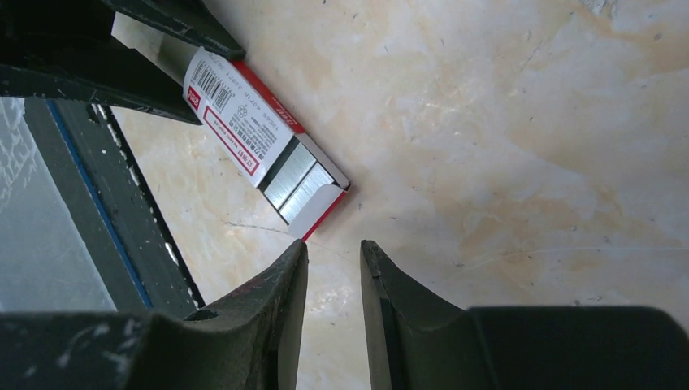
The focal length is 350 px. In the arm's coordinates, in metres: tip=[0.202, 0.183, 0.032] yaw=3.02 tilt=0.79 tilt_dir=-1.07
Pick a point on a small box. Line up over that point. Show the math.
Small box: pixel (285, 166)
Going straight down, the gripper lands at: (359, 230)
Gap right in the picture: about -0.037 m
Gap up in the picture: about 0.029 m
Picture right, in the arm's axes = (cos(yaw), sin(yaw)) = (cos(3.02), sin(3.02)) = (-0.993, 0.121)
Picture up, in the arm's axes = (-sin(yaw), cos(yaw)) = (-0.121, -0.993)
Move = gap right * picture right + gap up * picture up = -0.037 * (-0.993, 0.121) + 0.029 * (-0.121, -0.993) = (0.033, -0.033) m
Target = tip + move = (0.202, 0.183) + (0.033, -0.033) = (0.235, 0.150) m
Distance to move = sqrt(0.033^2 + (-0.033)^2) = 0.047 m
Already lined up (within 0.02 m)? 0.047 >= 0.02, so no
